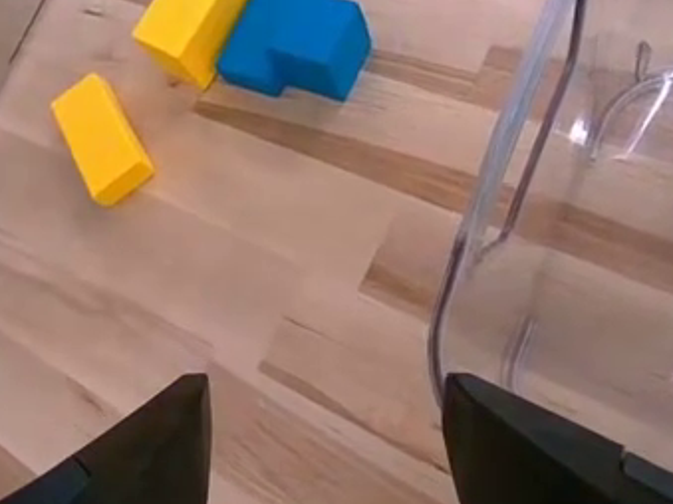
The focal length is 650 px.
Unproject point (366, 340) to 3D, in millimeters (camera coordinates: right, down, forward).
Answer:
(11, 34, 251)

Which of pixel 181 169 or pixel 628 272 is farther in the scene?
pixel 181 169

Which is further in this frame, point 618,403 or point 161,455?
point 618,403

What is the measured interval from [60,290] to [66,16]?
0.154 meters

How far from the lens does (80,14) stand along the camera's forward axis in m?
0.341

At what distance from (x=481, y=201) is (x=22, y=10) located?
0.317 meters

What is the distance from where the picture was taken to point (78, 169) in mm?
312

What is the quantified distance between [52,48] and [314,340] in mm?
220

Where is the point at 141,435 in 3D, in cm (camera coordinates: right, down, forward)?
(-2.4, 2.3, 7.7)

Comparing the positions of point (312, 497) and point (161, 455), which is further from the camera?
point (312, 497)

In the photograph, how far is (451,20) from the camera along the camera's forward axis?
0.924ft

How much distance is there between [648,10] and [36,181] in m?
0.281

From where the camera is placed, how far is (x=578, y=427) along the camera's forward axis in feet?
0.280

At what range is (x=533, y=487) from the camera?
0.255ft

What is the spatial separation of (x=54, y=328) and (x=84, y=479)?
0.248 meters

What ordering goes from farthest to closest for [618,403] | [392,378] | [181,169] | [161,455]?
[181,169] → [392,378] → [618,403] → [161,455]

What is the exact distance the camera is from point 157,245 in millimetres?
287

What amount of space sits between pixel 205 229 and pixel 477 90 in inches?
5.01

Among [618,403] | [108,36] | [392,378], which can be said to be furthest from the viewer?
[108,36]

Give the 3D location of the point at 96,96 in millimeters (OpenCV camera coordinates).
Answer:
(-115, -75, 303)

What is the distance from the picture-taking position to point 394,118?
0.905 ft

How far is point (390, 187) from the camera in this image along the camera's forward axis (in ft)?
0.876

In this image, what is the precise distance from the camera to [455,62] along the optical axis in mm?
276
